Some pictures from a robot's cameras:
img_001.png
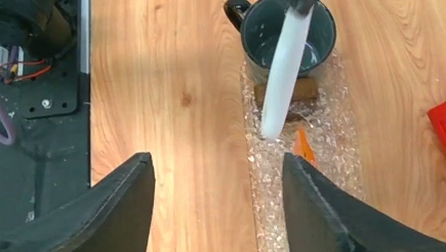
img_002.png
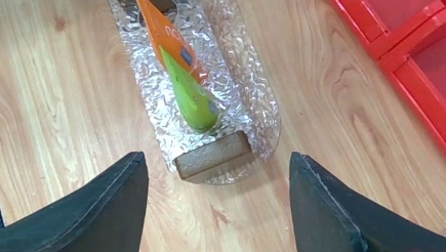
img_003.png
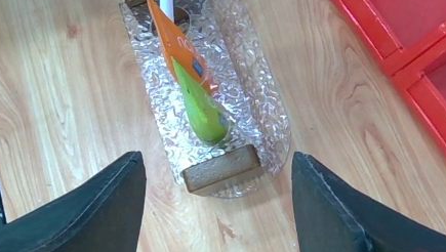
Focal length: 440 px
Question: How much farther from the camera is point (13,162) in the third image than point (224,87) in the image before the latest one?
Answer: 0.076 metres

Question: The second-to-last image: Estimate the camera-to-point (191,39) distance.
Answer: around 0.372 metres

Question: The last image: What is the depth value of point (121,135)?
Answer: around 0.436 metres

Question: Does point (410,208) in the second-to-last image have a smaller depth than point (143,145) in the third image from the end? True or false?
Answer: true

